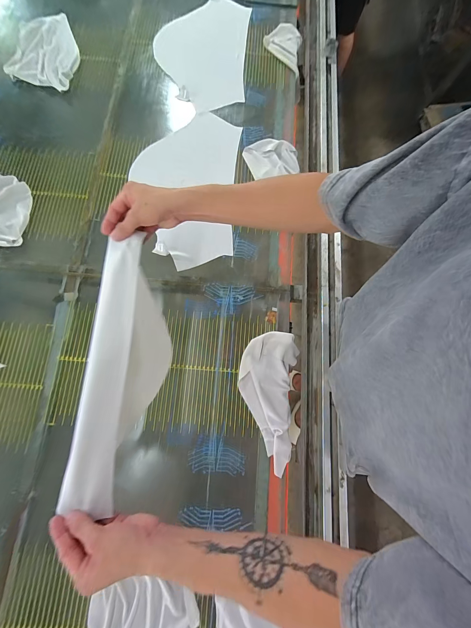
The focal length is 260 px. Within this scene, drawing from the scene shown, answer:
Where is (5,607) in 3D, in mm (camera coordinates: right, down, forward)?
(-451, 575, 512)

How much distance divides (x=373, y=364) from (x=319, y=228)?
214mm

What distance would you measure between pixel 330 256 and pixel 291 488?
1.165 meters

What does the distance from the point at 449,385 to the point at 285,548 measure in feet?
0.904

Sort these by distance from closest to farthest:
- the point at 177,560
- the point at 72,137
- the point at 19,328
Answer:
the point at 177,560
the point at 19,328
the point at 72,137

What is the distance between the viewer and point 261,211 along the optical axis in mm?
398

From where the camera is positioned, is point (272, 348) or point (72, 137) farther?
point (72, 137)

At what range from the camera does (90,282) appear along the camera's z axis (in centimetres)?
66.6

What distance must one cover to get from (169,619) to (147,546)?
353 mm

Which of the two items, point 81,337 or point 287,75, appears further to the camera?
point 287,75

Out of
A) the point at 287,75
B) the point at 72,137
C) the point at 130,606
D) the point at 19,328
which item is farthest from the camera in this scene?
the point at 287,75

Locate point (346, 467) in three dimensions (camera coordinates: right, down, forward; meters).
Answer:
(0.232, 0.319, 0.544)

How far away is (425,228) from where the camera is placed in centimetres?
26.9

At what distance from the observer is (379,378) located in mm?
343

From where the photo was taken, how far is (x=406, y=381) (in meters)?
0.301

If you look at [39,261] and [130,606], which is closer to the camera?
[130,606]

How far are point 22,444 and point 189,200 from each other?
2.057ft

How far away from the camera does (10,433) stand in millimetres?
572

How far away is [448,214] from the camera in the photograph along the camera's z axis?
248mm

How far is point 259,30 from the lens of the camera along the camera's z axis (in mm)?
849

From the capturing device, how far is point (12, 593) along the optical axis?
1.693 feet

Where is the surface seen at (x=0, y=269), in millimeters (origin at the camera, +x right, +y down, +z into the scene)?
(-589, -112, 656)

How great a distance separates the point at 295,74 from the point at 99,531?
121.3 cm
